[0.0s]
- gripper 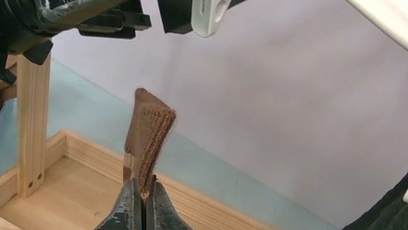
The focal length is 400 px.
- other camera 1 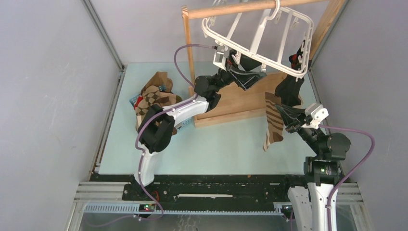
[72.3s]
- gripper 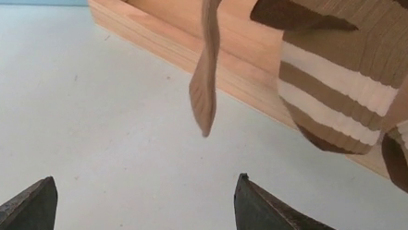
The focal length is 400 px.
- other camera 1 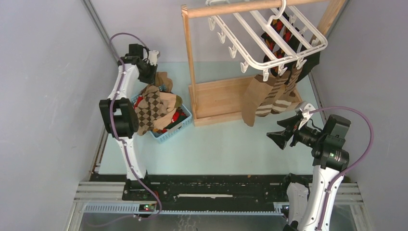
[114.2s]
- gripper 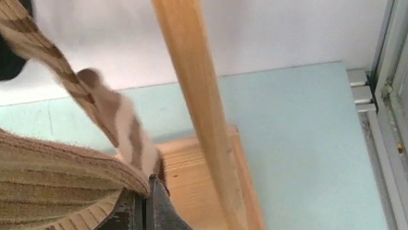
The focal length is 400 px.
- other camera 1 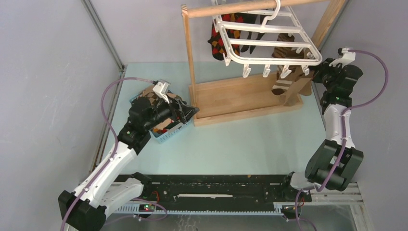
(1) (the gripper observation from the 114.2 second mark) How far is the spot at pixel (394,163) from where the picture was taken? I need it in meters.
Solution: Approx. 0.487 m.
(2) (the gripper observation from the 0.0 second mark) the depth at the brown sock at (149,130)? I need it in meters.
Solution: Approx. 0.128 m.
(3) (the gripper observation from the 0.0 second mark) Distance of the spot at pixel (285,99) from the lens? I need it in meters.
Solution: Approx. 0.721 m.
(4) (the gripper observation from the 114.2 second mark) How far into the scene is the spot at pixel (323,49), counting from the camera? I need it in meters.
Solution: Approx. 0.553 m.
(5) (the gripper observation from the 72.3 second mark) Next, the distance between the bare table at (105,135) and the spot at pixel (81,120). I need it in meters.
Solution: Approx. 0.036 m.
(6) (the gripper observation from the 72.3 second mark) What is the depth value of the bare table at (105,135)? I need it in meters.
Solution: Approx. 0.446 m.
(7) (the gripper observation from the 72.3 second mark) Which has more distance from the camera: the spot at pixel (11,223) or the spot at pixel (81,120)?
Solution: The spot at pixel (81,120).
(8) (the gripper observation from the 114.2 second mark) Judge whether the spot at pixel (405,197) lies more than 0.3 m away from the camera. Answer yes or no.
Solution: Yes.
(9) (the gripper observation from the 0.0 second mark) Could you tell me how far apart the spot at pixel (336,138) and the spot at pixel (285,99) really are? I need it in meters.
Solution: Approx. 0.107 m.
